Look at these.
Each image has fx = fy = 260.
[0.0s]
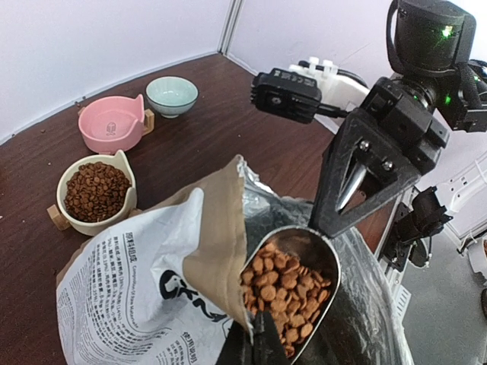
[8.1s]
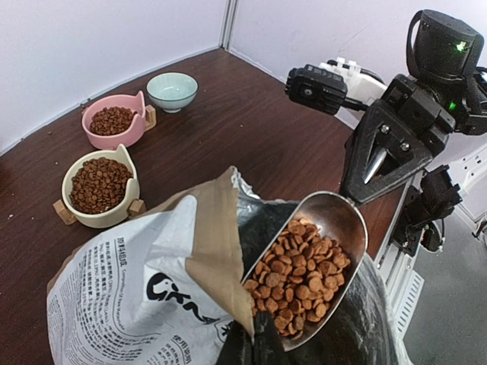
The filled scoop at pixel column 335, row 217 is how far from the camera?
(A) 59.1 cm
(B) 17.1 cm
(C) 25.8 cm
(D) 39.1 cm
B
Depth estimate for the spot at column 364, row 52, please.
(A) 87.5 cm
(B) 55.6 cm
B
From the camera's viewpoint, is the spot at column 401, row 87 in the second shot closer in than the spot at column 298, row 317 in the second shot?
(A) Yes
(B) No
B
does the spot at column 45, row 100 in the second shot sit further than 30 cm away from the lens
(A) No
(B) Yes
B
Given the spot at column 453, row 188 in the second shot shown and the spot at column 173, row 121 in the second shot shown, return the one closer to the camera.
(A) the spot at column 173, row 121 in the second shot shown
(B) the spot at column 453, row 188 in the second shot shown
B
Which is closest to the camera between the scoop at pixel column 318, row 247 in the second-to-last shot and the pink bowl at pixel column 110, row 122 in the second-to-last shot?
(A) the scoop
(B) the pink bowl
A
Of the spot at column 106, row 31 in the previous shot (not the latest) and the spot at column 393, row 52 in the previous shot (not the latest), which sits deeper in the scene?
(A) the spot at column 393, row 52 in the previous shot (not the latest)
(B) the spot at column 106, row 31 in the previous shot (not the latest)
B
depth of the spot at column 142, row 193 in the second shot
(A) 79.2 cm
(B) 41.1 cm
B
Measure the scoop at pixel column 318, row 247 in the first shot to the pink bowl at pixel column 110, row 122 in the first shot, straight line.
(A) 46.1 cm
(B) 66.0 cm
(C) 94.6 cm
A
